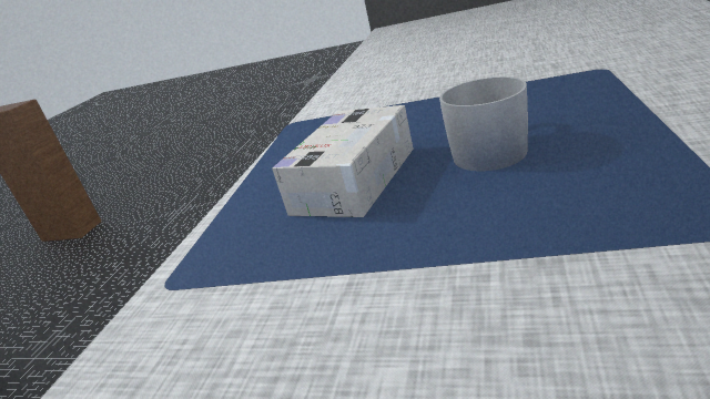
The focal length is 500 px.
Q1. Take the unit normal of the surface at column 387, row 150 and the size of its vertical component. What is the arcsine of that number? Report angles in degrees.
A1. 0°.

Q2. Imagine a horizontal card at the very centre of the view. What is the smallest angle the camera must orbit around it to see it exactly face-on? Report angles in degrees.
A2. 63°.

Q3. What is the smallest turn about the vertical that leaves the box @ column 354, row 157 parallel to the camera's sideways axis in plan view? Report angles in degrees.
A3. 66°.

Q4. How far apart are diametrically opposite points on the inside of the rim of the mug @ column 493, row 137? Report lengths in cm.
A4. 8cm.

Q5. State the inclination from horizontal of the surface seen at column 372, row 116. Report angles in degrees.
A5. 0°.

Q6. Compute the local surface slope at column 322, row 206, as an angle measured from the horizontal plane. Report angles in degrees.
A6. 90°.

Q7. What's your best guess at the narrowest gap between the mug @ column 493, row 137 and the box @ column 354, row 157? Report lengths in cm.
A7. 5cm.

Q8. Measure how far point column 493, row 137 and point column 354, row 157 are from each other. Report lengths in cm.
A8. 13cm.

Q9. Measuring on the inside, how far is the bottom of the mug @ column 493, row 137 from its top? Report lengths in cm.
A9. 6cm.

